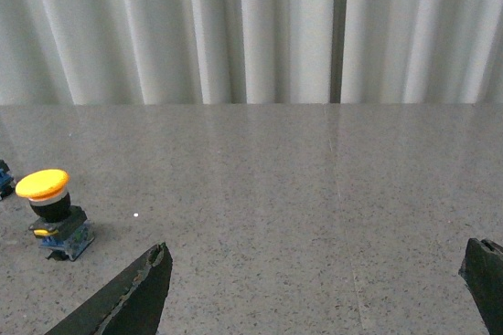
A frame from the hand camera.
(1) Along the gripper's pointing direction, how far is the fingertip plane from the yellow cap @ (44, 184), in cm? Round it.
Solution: 18 cm
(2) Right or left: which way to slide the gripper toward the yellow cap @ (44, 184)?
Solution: left
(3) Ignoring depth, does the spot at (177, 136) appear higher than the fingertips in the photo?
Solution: yes
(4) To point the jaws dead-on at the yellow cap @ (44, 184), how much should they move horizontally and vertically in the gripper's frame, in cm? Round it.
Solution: 20 cm left, 9 cm down
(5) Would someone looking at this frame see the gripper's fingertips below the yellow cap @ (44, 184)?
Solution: yes
